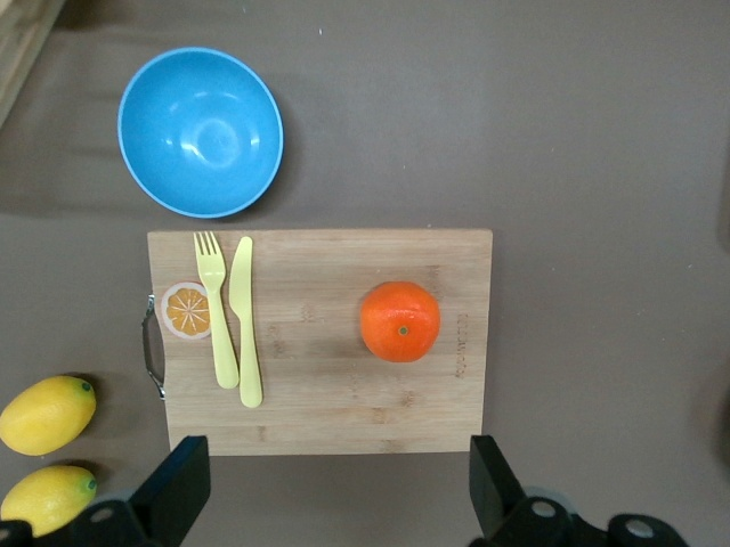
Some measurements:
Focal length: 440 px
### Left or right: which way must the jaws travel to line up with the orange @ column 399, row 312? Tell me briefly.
Looks like right.

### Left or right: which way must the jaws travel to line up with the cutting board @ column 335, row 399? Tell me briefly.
Looks like left.

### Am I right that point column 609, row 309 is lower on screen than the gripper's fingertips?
No.

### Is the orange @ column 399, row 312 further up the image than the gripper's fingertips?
Yes.

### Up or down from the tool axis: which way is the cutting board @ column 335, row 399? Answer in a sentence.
Move the gripper down.

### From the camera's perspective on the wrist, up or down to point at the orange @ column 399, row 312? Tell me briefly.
Should be up.

